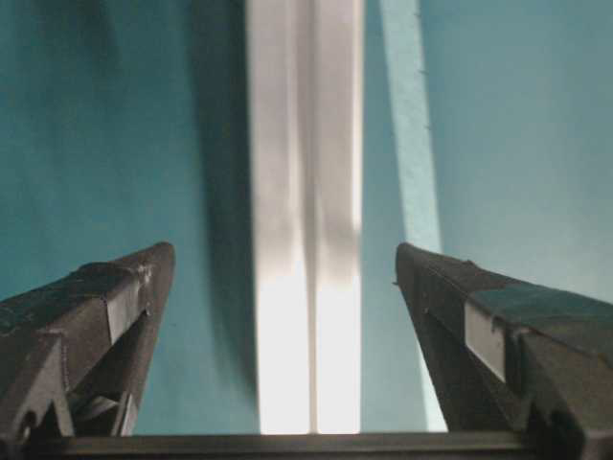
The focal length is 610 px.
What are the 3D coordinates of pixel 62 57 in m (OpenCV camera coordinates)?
(-0.086, -0.062, 0.224)

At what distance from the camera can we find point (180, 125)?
22.4 centimetres

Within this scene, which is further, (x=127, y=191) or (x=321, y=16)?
(x=127, y=191)

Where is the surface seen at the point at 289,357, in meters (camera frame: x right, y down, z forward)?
(-0.002, 0.041, 0.192)

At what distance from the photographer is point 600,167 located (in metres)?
0.223

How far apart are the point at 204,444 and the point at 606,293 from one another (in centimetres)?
20.5

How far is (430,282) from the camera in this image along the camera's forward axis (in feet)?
0.435

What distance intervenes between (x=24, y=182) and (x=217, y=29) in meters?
0.094

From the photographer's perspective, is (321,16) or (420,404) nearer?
(321,16)

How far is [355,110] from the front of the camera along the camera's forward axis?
0.172 m

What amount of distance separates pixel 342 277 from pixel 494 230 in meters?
0.078

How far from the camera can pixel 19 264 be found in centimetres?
23.8

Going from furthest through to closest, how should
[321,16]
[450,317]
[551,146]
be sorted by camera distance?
[551,146], [321,16], [450,317]

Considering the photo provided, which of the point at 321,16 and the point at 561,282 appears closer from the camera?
the point at 321,16

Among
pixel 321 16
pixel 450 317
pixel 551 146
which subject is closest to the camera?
pixel 450 317

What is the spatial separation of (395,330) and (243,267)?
0.211 feet

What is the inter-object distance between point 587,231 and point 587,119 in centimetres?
4.2

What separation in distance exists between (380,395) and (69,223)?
5.50 inches

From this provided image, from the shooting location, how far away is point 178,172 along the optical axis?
0.227 meters

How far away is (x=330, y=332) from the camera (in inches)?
7.38

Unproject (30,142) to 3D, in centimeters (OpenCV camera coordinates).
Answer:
(-10.0, -3.2, 23.0)

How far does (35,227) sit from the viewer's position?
0.236m

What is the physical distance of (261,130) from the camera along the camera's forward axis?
17.6 cm
